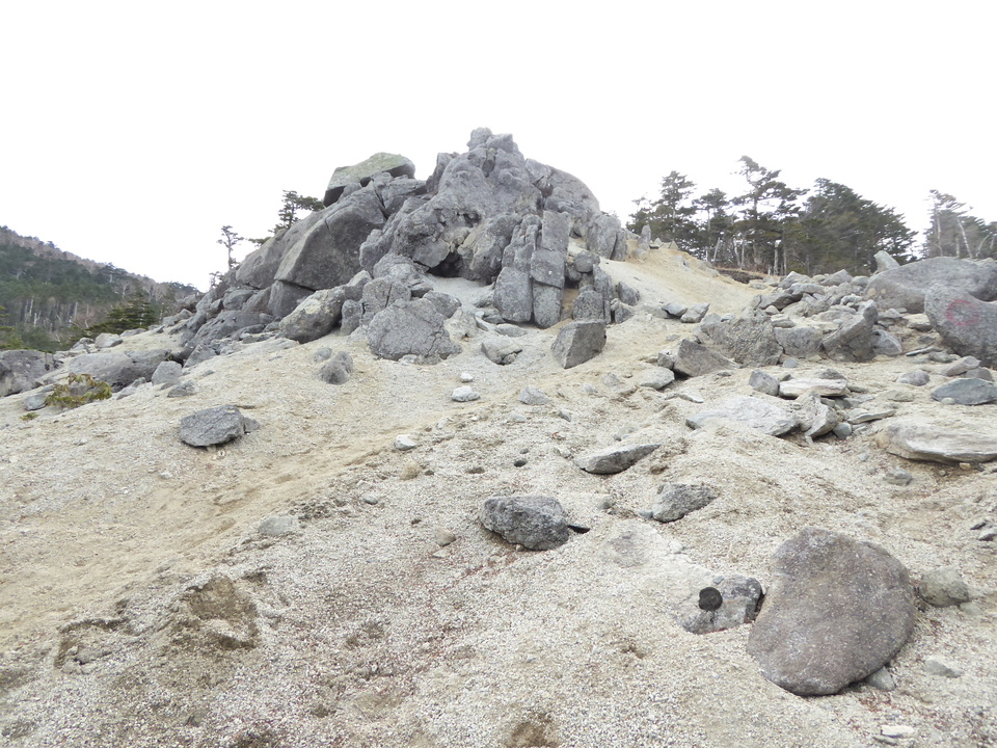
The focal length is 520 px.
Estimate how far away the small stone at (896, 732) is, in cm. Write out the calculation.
Edges: (880, 731), (916, 731)
True span: about 21.2 cm
Apparent span = 916 - 880 = 36 px
Distance from the camera = focal length * true span / apparent span = 520 * 21.2 / 36 = 306.2 cm
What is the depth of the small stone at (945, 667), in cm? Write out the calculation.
Edges: (924, 661), (961, 675)
True span: about 26.9 cm
Apparent span = sqrt((961 - 924)^2 + (675 - 661)^2) = 40 px
Distance from the camera = focal length * true span / apparent span = 520 * 26.9 / 40 = 349.7 cm
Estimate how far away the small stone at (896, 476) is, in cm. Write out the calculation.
Edges: (885, 474), (912, 480)
True span: about 33.1 cm
Apparent span = sqrt((912 - 885)^2 + (480 - 474)^2) = 28 px
Distance from the camera = focal length * true span / apparent span = 520 * 33.1 / 28 = 614.7 cm
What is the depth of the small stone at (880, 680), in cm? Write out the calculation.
Edges: (878, 669), (892, 691)
True span: about 17.6 cm
Apparent span = sqrt((892 - 878)^2 + (691 - 669)^2) = 26 px
Distance from the camera = focal length * true span / apparent span = 520 * 17.6 / 26 = 352.0 cm
